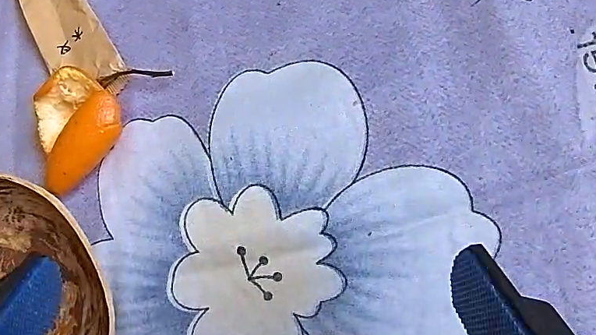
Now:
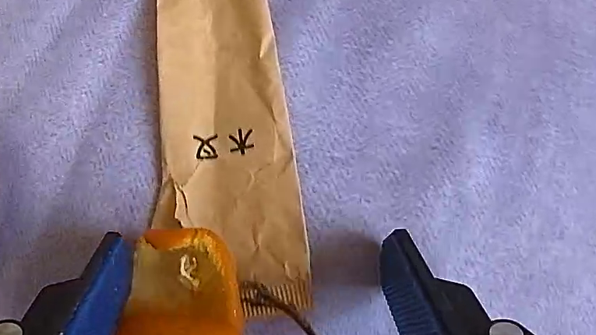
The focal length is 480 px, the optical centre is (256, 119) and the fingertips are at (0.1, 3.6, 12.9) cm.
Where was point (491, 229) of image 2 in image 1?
out of view
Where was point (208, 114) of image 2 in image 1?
[60, 34]
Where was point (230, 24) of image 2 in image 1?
out of view
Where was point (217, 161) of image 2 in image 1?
[70, 49]
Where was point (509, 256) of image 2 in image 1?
out of view
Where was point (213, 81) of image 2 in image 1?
[58, 20]
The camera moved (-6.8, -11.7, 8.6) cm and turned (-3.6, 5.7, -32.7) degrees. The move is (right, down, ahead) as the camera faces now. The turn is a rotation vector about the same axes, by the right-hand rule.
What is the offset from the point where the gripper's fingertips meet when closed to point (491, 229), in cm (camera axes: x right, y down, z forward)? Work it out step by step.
Same point in image 1: out of view, so can't triangulate
Depth ≈ 12.5 cm
Right of the camera ≈ 6.8 cm
Down from the camera ≈ 3.2 cm
From the fingertips = (right, down, depth) - fingertips = (6.8, 3.2, 12.5) - (0.1, 3.6, 12.9) = (6.7, -0.4, -0.4) cm
Between the fingers? no
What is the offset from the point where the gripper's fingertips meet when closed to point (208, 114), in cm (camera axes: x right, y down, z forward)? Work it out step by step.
Same point in image 1: (60, 34)
Lens distortion: too large to triangulate
Depth ≈ 14.1 cm
Right of the camera = (x - centre x) * depth / focal length = (208 - 256) * 14.1 / 480 = -1.4 cm
Down from the camera = (y - centre y) * depth / focal length = (114 - 119) * 14.1 / 480 = -0.1 cm
From the fingertips = (right, down, depth) - fingertips = (-1.4, -0.1, 14.1) - (0.1, 3.6, 12.9) = (-1.5, -3.7, 1.2) cm
Between the fingers? no
